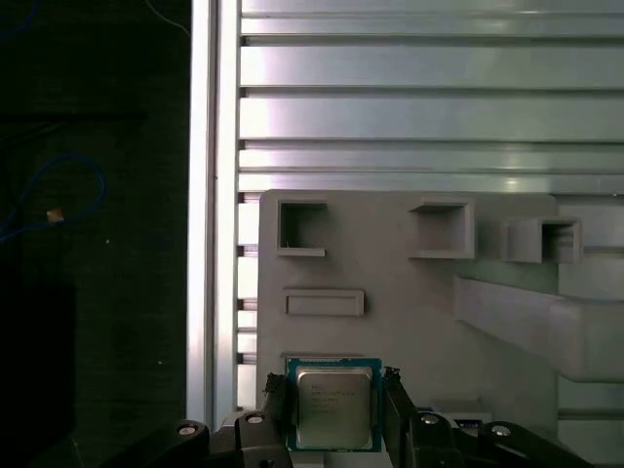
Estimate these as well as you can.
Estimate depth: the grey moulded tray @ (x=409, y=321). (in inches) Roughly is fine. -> approximately 11in
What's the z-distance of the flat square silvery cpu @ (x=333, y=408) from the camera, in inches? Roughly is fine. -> approximately 6in
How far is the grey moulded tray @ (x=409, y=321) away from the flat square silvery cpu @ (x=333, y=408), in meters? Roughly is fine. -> approximately 0.14m
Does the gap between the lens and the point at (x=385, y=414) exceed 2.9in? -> yes
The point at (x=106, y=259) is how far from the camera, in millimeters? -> approximately 1130mm
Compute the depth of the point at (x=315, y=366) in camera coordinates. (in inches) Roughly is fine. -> approximately 6in
